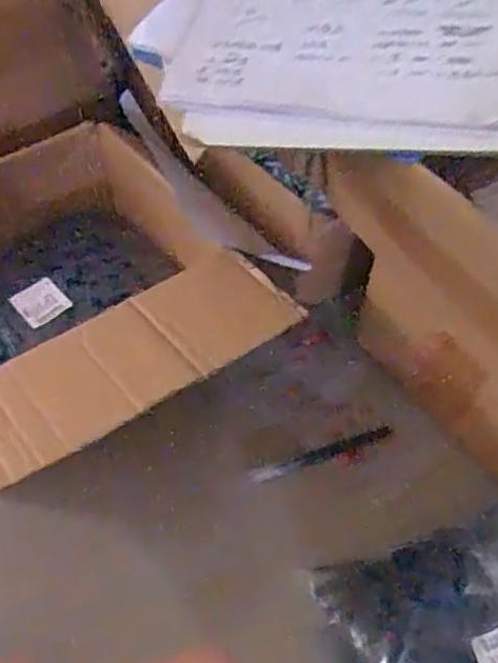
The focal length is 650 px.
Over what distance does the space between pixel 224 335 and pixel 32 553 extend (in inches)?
9.73

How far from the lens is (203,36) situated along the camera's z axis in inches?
17.07

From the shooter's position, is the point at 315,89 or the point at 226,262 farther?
the point at 226,262

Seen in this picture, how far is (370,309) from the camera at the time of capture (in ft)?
1.921

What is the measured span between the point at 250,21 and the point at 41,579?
44.5 cm

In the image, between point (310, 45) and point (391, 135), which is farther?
point (310, 45)

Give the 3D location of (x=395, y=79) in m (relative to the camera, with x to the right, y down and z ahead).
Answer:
(0.084, -0.145, 0.394)

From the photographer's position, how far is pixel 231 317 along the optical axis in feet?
1.561

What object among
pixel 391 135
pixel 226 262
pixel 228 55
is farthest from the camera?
pixel 226 262

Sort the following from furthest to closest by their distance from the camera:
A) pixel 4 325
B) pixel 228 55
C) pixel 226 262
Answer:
1. pixel 4 325
2. pixel 226 262
3. pixel 228 55

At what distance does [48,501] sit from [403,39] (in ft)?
1.411

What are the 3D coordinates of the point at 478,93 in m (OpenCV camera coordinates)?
(0.127, -0.132, 0.380)

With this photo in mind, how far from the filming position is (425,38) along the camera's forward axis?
0.412 metres

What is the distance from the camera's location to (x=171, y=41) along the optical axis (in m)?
0.449

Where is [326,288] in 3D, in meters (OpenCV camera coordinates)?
(0.069, -0.037, 0.607)

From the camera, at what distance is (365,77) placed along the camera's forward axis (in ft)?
1.305

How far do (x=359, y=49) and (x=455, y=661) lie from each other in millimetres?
390

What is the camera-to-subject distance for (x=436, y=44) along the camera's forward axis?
408 mm

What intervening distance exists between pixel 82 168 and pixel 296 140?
31.4 cm

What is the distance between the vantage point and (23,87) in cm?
67.7

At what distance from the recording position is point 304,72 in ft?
1.346

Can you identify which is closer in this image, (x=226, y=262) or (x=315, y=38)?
(x=315, y=38)

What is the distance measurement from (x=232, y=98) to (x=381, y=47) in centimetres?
9.7
